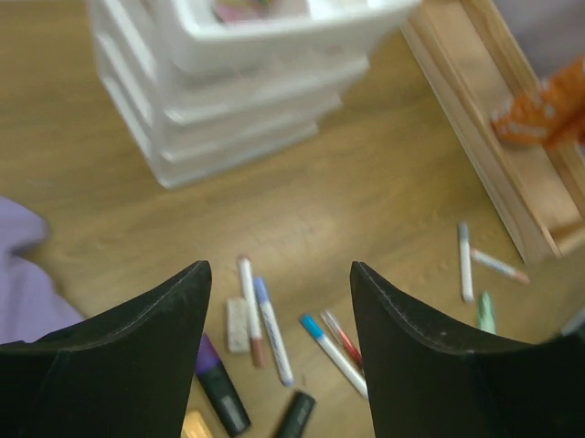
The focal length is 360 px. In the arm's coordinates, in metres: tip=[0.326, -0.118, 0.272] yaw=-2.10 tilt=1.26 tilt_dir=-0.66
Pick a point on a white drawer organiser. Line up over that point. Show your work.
White drawer organiser: pixel (210, 95)
Where the gripper would land: (197, 322)
Gap right in the image: about -0.023 m, after correcting for the viewing angle (in raw pixels, the point is right of the landing spot)
Gap up in the image: about 0.165 m
Image right, in the arm's axes = (cos(yaw), sin(yaw)) = (cos(-2.10), sin(-2.10)) = (-0.505, -0.863)
Image up, in the arm's axes = (-sin(yaw), cos(yaw)) = (0.863, -0.505)
Move = gap right * image right + gap up * image up = -0.023 * (-0.505, -0.863) + 0.165 * (0.863, -0.505) = (0.154, -0.063) m
New position = tip + move = (0.326, -0.118) + (0.154, -0.063) = (0.480, -0.181) m
Length of the move = sqrt(0.154^2 + (-0.063)^2) = 0.166 m
Lined up before moving (within 0.02 m)? 0.166 >= 0.02, so no
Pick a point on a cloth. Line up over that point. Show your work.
Cloth: pixel (33, 310)
Where the gripper would land: (197, 322)
Gap right in the image: about -0.138 m
Gap up in the image: about 0.002 m
Image right, in the arm's axes = (cos(yaw), sin(yaw)) = (cos(-2.10), sin(-2.10)) = (-0.505, -0.863)
Image up, in the arm's axes = (-sin(yaw), cos(yaw)) = (0.863, -0.505)
Move = gap right * image right + gap up * image up = -0.138 * (-0.505, -0.863) + 0.002 * (0.863, -0.505) = (0.071, 0.118) m
New position = tip + move = (0.326, -0.118) + (0.071, 0.118) = (0.397, 0.000) m
Length of the move = sqrt(0.071^2 + 0.118^2) = 0.138 m
Lined up before moving (within 0.02 m)? 0.138 >= 0.02, so no
